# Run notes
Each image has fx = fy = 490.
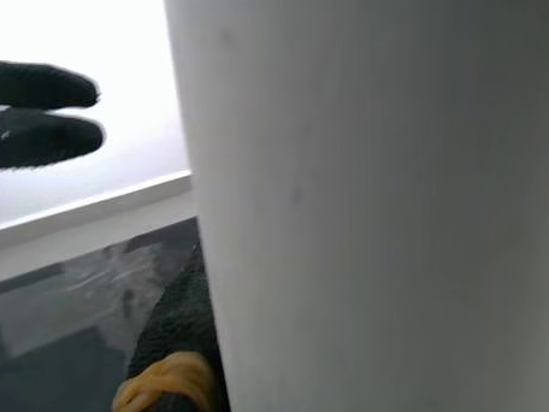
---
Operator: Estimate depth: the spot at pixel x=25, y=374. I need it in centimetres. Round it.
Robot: 30
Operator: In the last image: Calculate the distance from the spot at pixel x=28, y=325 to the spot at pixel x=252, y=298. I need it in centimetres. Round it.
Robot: 32
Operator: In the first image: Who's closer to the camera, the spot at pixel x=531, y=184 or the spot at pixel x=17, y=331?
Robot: spot at pixel x=531, y=184
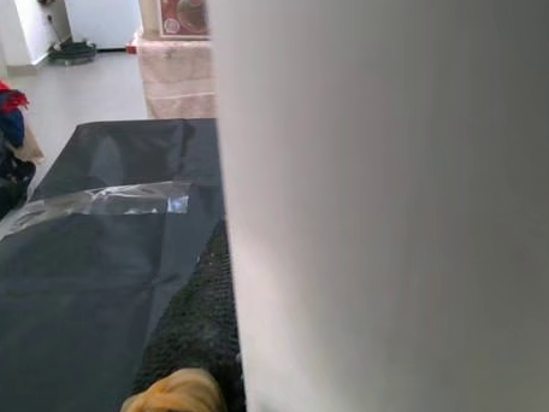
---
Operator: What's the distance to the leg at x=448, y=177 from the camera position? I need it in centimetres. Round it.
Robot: 4
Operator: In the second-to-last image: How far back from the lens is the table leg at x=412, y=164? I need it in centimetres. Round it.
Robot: 5
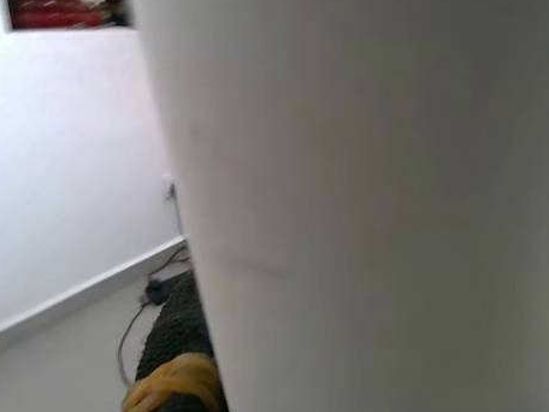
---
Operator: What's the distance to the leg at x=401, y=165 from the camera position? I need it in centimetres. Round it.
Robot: 5
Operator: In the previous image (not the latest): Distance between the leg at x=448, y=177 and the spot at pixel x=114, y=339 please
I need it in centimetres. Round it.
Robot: 35
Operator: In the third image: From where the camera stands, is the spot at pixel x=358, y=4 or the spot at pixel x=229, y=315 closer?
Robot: spot at pixel x=358, y=4
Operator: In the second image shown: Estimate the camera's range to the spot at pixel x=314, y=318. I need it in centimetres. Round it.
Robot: 6
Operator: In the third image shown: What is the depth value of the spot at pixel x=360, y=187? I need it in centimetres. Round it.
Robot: 5
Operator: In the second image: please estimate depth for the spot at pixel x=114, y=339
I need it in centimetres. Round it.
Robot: 36
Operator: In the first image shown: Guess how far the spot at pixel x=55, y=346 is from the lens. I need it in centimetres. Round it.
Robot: 32
